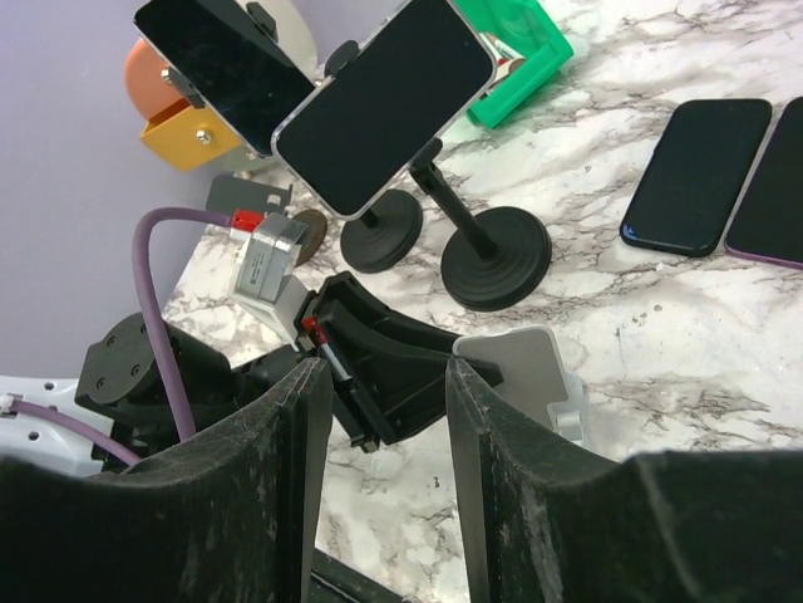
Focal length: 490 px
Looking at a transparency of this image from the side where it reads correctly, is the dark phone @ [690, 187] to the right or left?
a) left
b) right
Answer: b) right
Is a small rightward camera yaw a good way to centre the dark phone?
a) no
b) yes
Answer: b) yes
